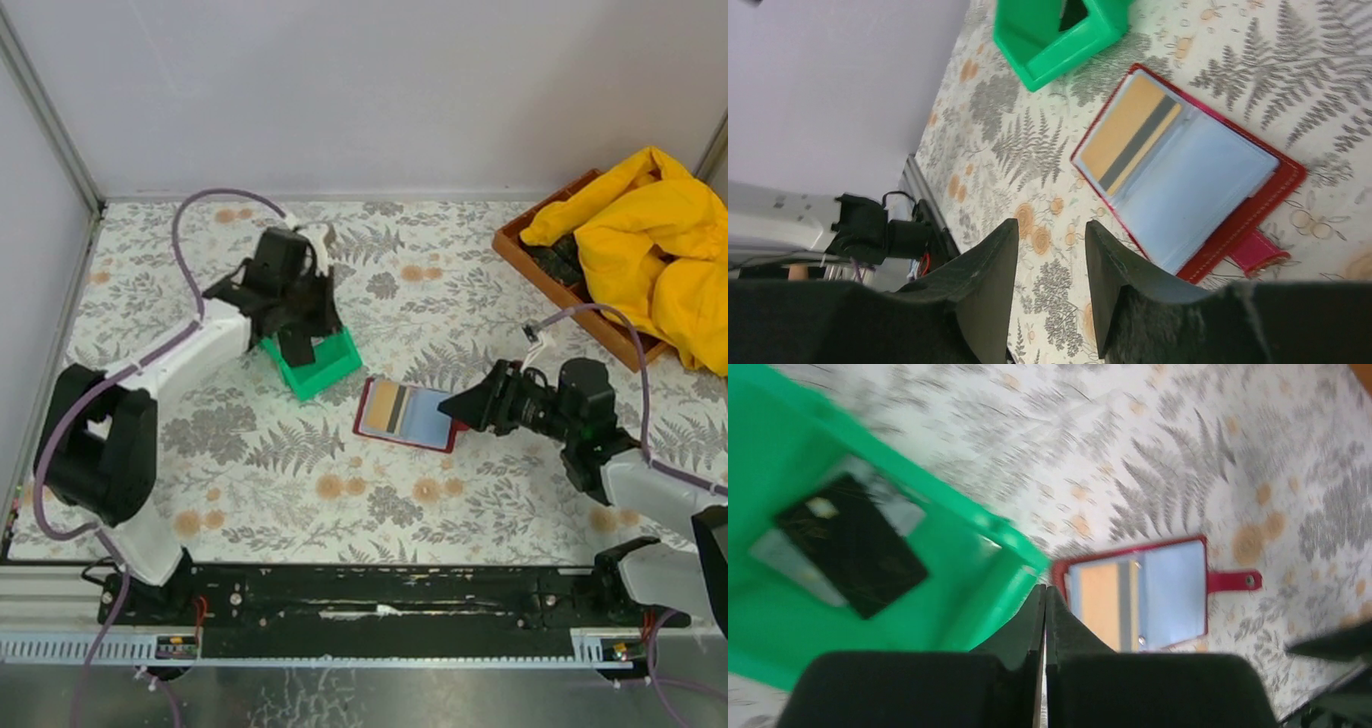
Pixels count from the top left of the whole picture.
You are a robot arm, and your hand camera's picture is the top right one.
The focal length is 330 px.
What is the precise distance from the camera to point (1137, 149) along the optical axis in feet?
0.810

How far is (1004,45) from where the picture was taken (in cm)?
32.6

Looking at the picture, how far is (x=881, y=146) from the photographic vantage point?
74.2cm

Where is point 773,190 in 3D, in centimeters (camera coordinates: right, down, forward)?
(-35.1, 0.6, 40.7)

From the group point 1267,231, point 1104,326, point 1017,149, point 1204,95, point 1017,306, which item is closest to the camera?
point 1104,326

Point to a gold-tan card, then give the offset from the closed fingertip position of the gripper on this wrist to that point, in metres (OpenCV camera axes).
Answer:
(1124, 132), offset (0.057, -0.061, 0.110)

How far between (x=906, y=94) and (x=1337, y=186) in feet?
2.473

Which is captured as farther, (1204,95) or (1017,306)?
(1017,306)

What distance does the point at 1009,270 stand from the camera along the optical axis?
119 mm

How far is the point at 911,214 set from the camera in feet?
2.132

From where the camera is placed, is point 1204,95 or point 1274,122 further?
point 1204,95

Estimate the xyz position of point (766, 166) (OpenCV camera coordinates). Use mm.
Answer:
(-574, -39, 651)

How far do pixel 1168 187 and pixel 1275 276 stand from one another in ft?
0.260

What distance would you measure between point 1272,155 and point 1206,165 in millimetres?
36

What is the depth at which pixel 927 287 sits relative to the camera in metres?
0.072

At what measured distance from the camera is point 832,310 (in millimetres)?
32

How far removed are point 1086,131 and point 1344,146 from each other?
19.1 centimetres

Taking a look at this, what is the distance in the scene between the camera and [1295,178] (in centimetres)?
17.2
